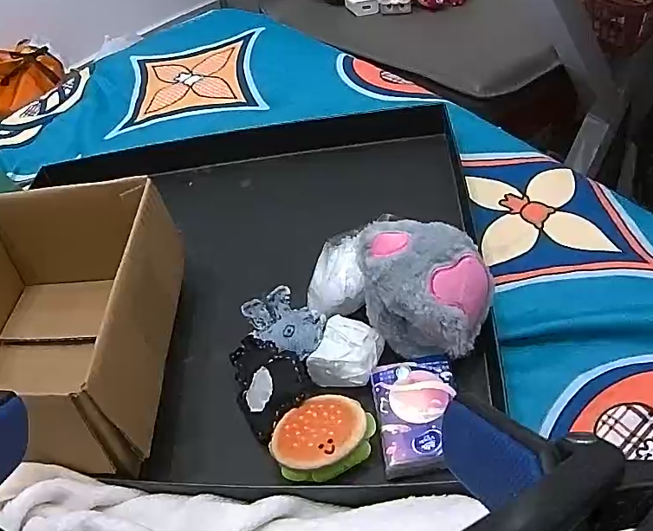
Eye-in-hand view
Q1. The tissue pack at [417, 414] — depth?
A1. 37.3 centimeters

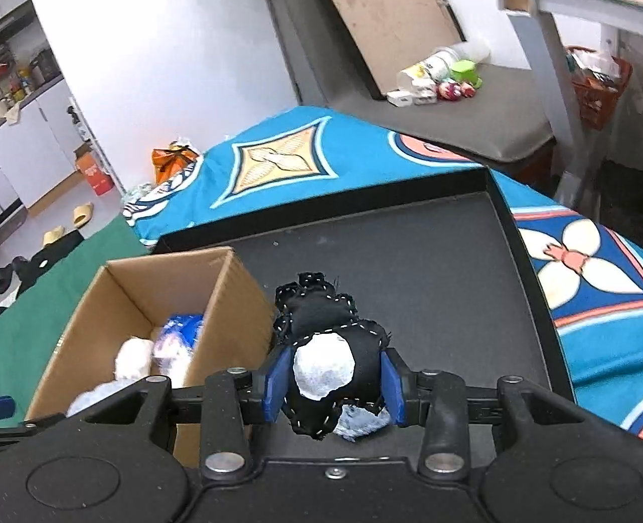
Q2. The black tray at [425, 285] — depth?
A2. 31.6 centimeters

